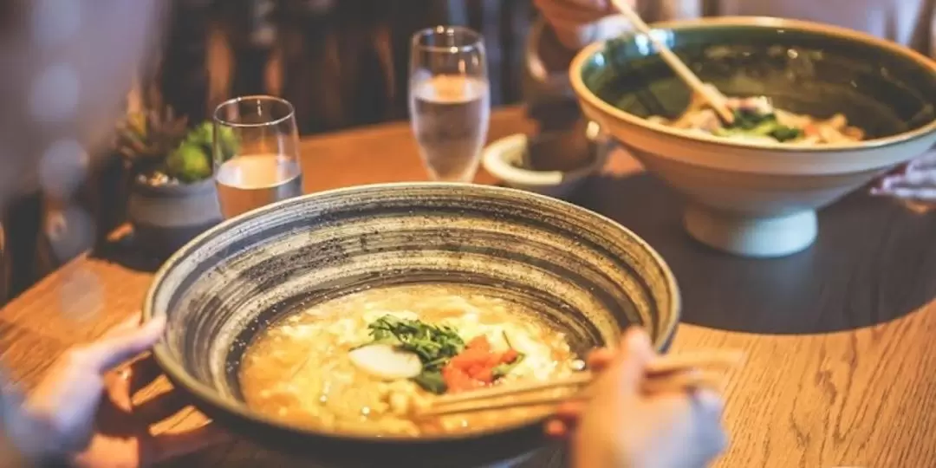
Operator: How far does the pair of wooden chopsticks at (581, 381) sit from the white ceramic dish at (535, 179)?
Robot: That's roughly 34.9 centimeters.
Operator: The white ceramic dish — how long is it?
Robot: I'd put the white ceramic dish at 9.1 centimeters.
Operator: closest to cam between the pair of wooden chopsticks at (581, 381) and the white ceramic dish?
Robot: The pair of wooden chopsticks, by the look of it.
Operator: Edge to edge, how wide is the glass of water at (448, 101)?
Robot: About 6.3 centimeters, judging by the image.
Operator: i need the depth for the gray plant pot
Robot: 104.4 centimeters or so.
